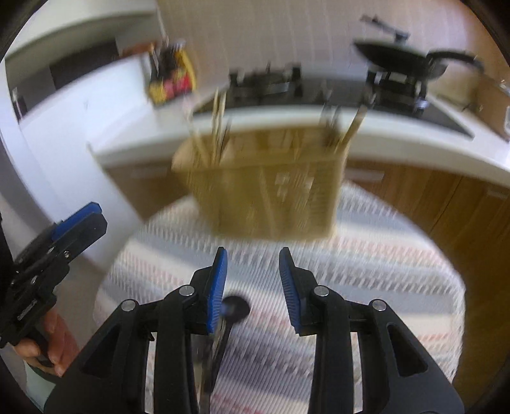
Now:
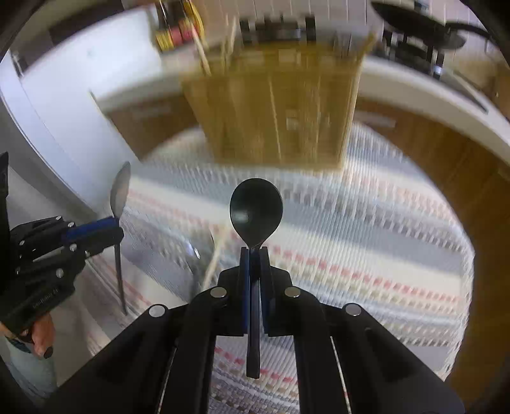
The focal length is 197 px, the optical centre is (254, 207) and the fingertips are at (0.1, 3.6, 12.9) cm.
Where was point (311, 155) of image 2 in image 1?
[302, 229]
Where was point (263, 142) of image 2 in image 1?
[256, 220]
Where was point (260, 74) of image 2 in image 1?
[252, 166]
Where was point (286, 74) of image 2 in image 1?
[273, 165]
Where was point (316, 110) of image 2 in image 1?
[305, 191]
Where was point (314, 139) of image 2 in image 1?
[302, 217]
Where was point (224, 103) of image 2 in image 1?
[219, 189]
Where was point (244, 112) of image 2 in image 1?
[237, 196]
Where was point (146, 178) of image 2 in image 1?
[147, 243]
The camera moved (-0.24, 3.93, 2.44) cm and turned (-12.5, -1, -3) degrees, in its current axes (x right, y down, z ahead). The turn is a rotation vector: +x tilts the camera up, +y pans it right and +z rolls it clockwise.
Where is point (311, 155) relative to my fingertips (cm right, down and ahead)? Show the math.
Match in image 1: (302, 229)
Lens distortion: too large to triangulate
Depth ≈ 22.3 cm
Right of the camera ≈ 6.8 cm
Down from the camera ≈ -6.2 cm
Offset = (right, down, depth) - fingertips = (6.8, -6.2, 22.3) - (0.1, 3.6, 12.9) = (6.7, -9.8, 9.4) cm
Would the fingertips close on that exact spot? no
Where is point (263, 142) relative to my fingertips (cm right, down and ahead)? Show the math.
Match in image 1: (256, 220)
Lens distortion: too large to triangulate
Depth ≈ 22.1 cm
Right of the camera ≈ 1.1 cm
Down from the camera ≈ -7.6 cm
Offset = (right, down, depth) - fingertips = (1.1, -7.6, 22.1) - (0.1, 3.6, 12.9) = (1.0, -11.2, 9.2) cm
Would the fingertips close on that exact spot? no
